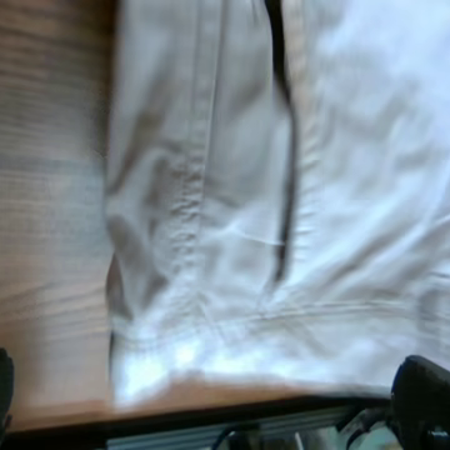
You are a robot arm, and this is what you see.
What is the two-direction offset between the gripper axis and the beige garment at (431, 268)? Go 17.3 centimeters right and 9.3 centimeters down.
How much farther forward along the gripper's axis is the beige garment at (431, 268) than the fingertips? 19.4 centimeters forward.
